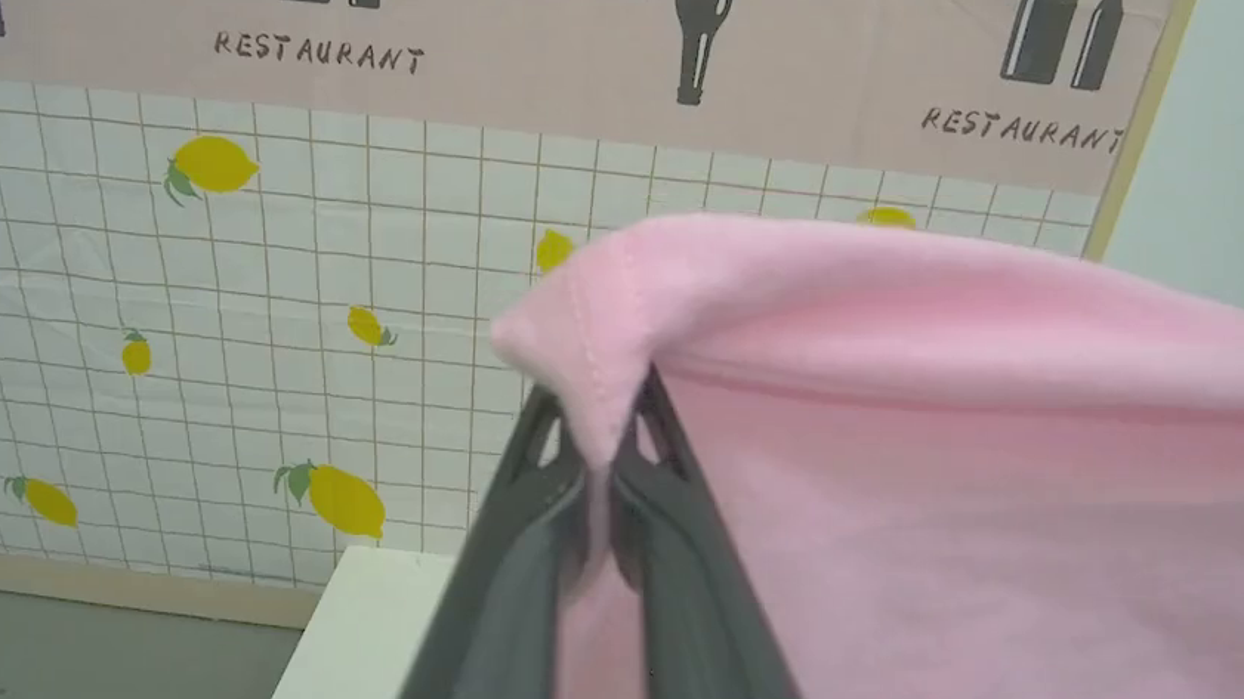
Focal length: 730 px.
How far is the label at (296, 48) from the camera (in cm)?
56.3
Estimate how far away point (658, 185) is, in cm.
59.4
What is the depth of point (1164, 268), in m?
0.76
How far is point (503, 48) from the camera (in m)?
0.56
